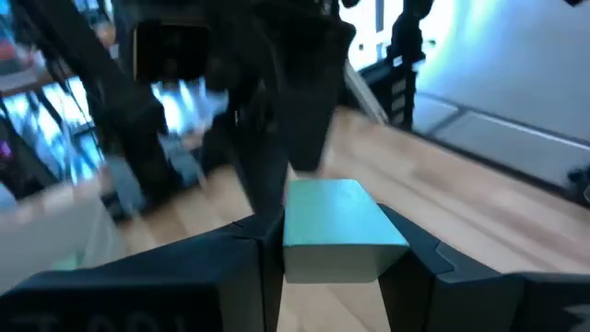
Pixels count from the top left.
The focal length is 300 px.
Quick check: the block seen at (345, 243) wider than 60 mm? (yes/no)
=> No.
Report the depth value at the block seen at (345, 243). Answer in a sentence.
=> From the viewpoint of this photo, the block seen at (345, 243) is 0.075 m away.
